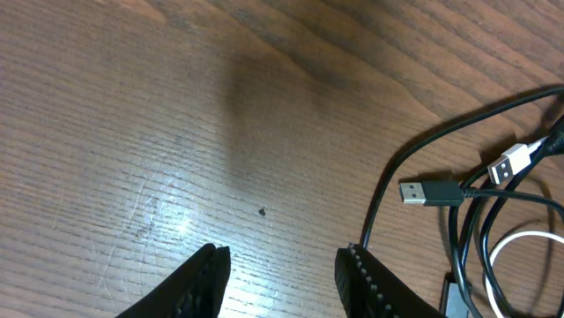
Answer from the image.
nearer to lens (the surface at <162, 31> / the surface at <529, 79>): The surface at <162, 31>.
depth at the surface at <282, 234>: 0.17 metres.
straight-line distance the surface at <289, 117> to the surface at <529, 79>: 0.15 metres.
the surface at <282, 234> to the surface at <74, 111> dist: 0.13 metres.
